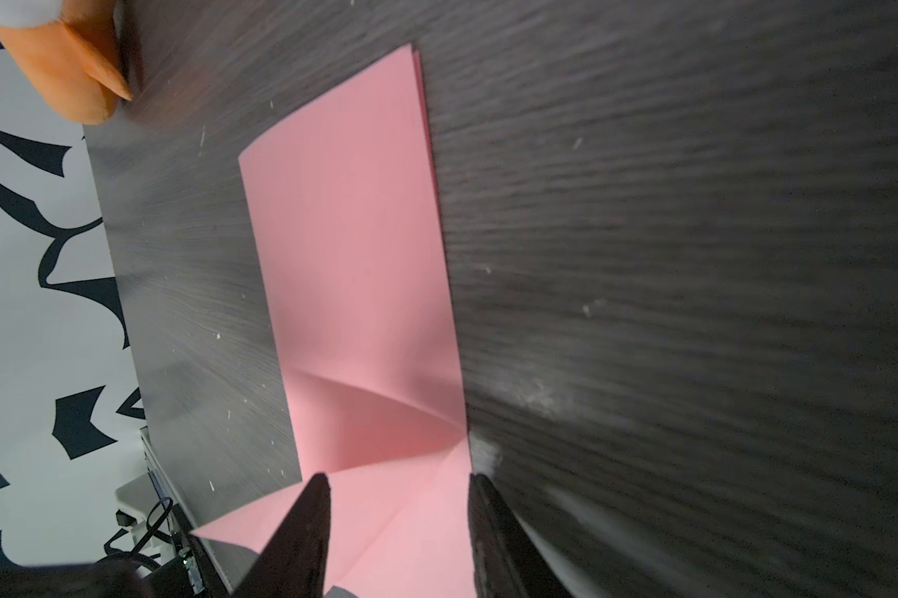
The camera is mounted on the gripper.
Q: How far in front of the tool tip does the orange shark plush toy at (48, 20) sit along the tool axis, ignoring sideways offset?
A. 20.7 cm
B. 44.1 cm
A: A. 20.7 cm
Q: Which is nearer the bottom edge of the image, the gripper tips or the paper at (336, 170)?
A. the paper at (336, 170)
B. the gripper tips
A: B. the gripper tips
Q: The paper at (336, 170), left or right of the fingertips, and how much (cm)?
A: 2.0 cm to the left
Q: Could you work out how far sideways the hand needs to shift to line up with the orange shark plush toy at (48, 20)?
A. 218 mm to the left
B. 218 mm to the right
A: A. 218 mm to the left
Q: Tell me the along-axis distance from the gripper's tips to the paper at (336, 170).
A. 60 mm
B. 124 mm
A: A. 60 mm
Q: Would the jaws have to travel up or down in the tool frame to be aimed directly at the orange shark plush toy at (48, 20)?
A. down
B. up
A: B. up
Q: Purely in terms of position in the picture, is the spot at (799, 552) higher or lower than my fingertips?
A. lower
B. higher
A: A. lower
